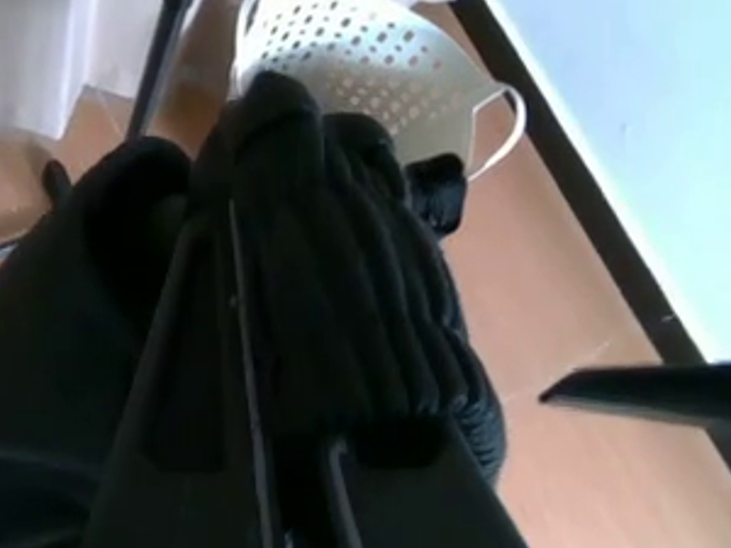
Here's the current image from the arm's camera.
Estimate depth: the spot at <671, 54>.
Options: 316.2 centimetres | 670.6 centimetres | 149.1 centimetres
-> 149.1 centimetres
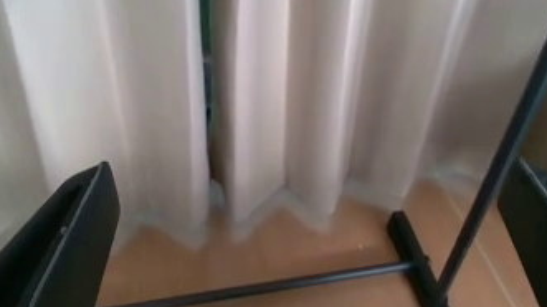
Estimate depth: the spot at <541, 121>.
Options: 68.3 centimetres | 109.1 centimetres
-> 109.1 centimetres
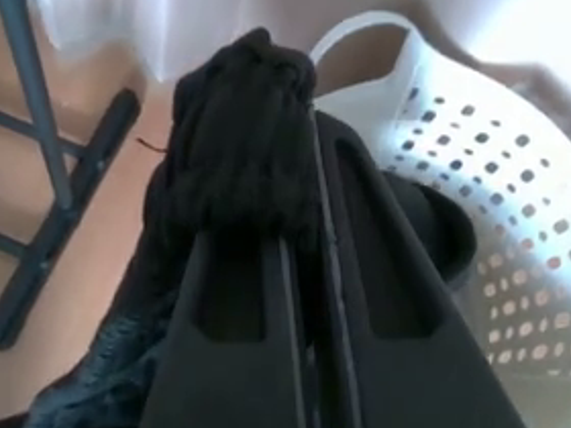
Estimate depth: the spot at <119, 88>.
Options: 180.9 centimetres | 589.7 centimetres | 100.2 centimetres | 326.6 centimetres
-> 100.2 centimetres
